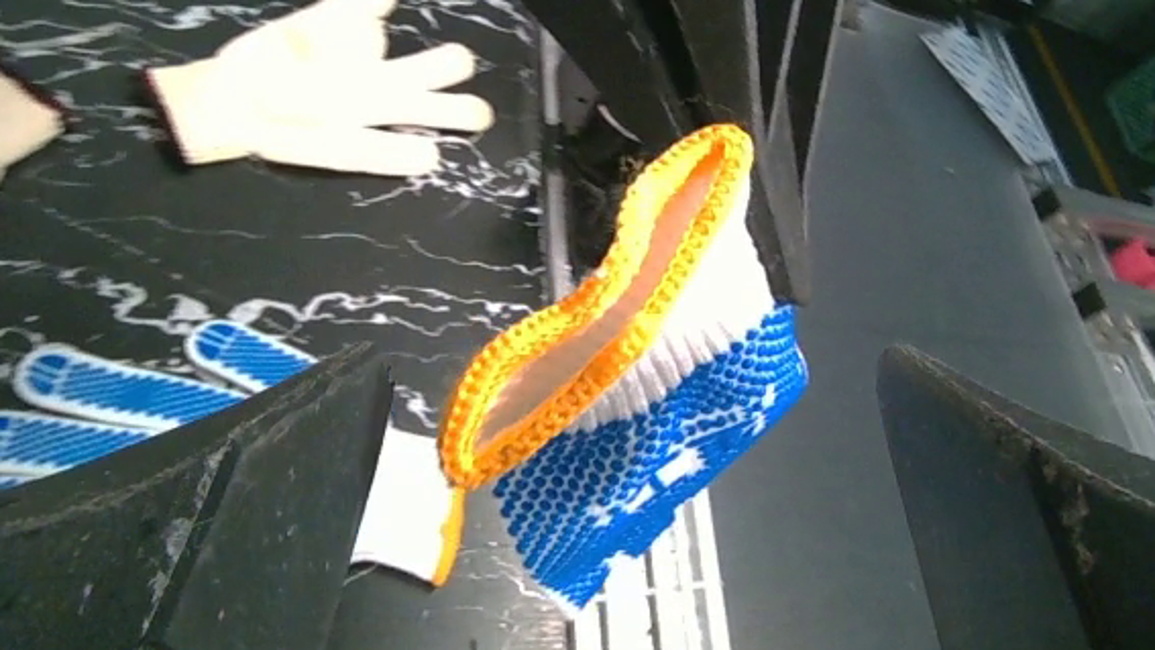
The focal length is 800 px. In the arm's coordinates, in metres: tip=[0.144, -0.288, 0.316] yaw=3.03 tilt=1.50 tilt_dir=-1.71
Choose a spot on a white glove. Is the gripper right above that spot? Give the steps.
White glove: pixel (296, 92)
Spot straight below the gripper: (632, 363)
Gap right in the image ≈ -0.119 m
Gap up in the image ≈ 0.309 m
Image right, in the arm's axes = (cos(yaw), sin(yaw)) = (cos(3.03), sin(3.03)) = (-0.994, 0.111)
Image up, in the arm's axes = (-sin(yaw), cos(yaw)) = (-0.111, -0.994)
Move = gap right * image right + gap up * image up = -0.119 * (-0.994, 0.111) + 0.309 * (-0.111, -0.994) = (0.084, -0.320) m
New position = tip + move = (0.144, -0.288) + (0.084, -0.320) = (0.228, -0.608) m
Distance to move = sqrt(0.084^2 + (-0.320)^2) = 0.331 m
Lined up (within 0.02 m)? 0.331 >= 0.02, so no
